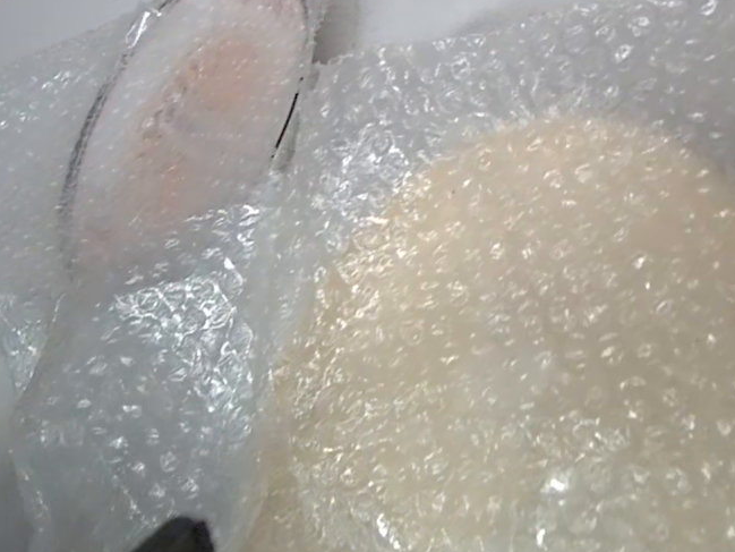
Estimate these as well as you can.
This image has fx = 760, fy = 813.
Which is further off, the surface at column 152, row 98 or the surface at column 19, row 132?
The surface at column 19, row 132.

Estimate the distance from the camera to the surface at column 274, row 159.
368mm.

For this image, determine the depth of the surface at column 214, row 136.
412mm.

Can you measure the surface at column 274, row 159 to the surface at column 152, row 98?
120mm.

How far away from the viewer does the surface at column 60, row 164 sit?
511mm.

